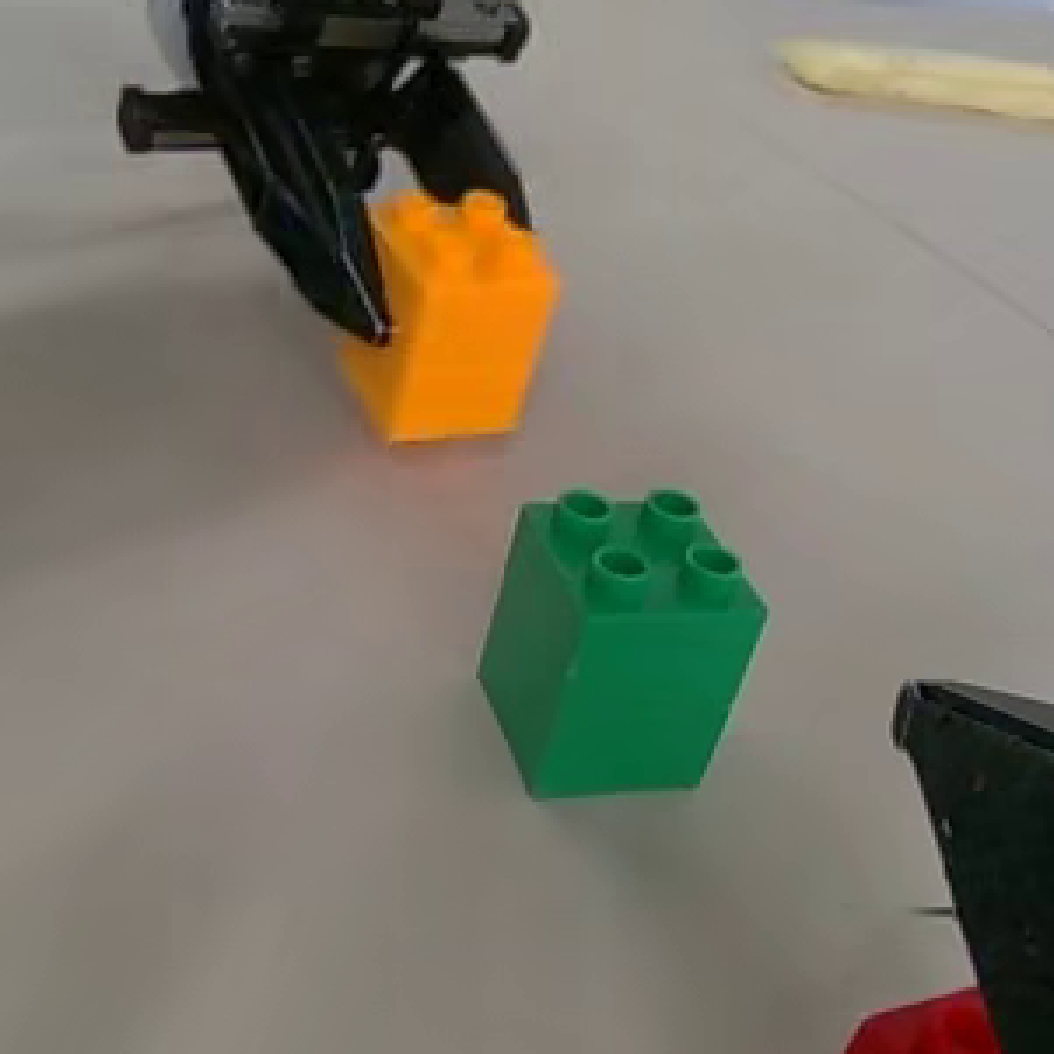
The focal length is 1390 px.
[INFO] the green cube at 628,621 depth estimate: 20.7 cm.
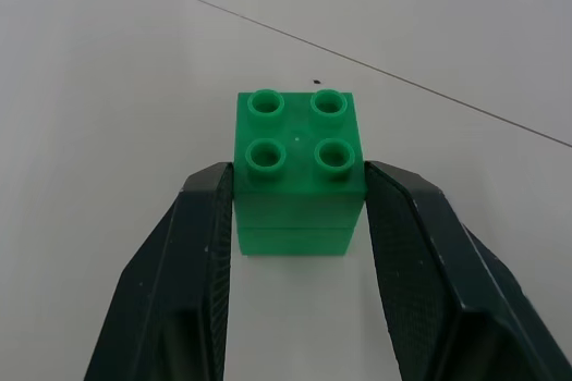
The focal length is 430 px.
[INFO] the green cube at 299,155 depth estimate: 9.9 cm.
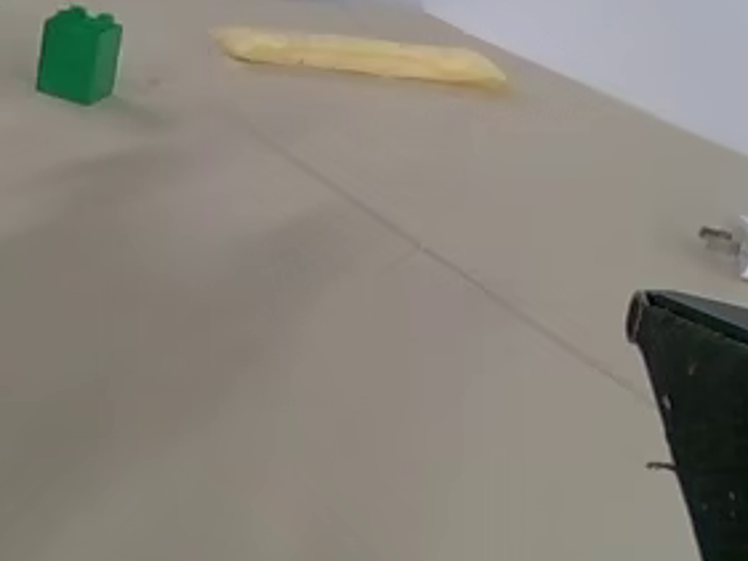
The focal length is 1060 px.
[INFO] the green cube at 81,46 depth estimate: 51.9 cm.
